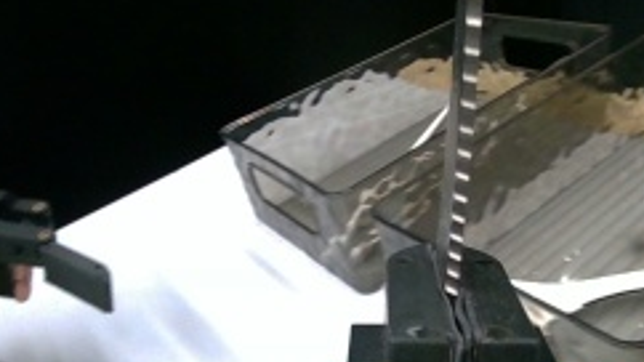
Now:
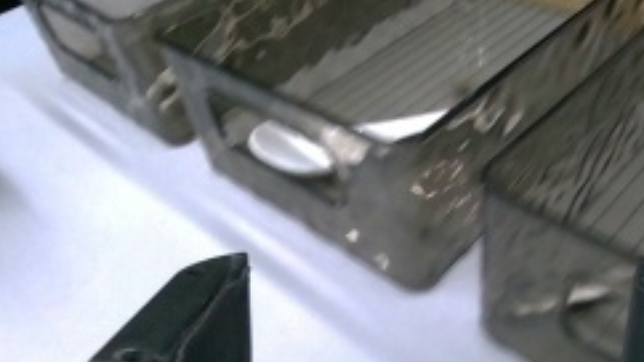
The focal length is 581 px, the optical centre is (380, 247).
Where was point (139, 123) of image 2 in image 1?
[331, 272]
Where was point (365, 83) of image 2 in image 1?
[540, 234]
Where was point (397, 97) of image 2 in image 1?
[575, 249]
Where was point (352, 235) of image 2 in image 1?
out of view
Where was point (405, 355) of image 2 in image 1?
out of view
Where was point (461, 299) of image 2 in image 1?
out of view
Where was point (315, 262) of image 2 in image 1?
out of view
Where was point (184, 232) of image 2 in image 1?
out of view
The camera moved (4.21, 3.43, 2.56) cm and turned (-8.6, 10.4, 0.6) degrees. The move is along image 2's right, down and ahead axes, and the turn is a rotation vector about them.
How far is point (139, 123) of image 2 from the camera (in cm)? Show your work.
Same point in image 1: (331, 272)
Lens distortion: small
Without the rotation = (331, 272) rotated by (8.6, -10.4, -0.6) degrees = (221, 185)
Disparity in x = 221 − 139 = 82 px
Pixels from centre = 221 − 380 = -159 px
Depth = (focal length × move right − pixels from centre × move ahead) ÷ disparity = (581 × 4.21 − (-159) × 2.56) ÷ 82 = (2446.01 − (-407.04)) ÷ 82 = 2853.05 ÷ 82 = 34.8 cm
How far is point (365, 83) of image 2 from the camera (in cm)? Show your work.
Same point in image 1: (540, 234)
Lens distortion: small
Without the rotation = (540, 234) rotated by (8.6, -10.4, -0.6) degrees = (432, 146)
Disparity in x = 432 − 365 = 67 px
Pixels from centre = 432 − 380 = 52 px
Depth = (focal length × move right − pixels from centre × move ahead) ÷ disparity = (581 × 4.21 − 52 × 2.56) ÷ 67 = (2446.01 − 133.12) ÷ 67 = 2312.89 ÷ 67 = 34.5 cm
